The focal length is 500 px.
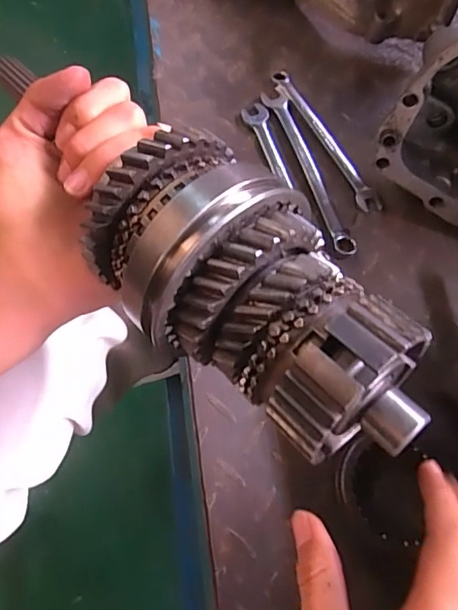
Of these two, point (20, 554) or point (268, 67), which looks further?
point (20, 554)

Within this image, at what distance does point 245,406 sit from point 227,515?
0.221ft

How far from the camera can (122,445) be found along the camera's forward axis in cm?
94.6

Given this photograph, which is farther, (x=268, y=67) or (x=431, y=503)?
(x=268, y=67)

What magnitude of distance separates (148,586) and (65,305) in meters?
0.80

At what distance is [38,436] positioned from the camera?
0.29m

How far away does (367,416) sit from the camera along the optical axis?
17.0 cm

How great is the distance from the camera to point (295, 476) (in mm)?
343

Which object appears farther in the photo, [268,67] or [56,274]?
[268,67]

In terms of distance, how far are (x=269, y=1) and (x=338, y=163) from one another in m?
0.20

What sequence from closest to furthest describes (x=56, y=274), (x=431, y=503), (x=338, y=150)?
(x=56, y=274), (x=431, y=503), (x=338, y=150)

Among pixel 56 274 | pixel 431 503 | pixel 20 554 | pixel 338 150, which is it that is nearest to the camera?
pixel 56 274

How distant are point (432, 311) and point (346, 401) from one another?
277mm

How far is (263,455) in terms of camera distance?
347 millimetres

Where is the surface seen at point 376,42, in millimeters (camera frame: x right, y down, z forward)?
(136, -248, 471)

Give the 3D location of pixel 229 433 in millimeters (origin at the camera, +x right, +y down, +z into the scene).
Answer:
(-2, 83, 347)

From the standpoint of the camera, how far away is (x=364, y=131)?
0.45 metres

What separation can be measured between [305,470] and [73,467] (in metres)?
0.70

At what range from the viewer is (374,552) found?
32.1 centimetres

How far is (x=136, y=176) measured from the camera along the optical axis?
181 millimetres

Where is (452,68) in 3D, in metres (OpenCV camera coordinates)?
(0.165, -0.179, 0.386)

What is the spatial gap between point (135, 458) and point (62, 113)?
31.96 inches

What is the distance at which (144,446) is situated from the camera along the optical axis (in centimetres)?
94.7
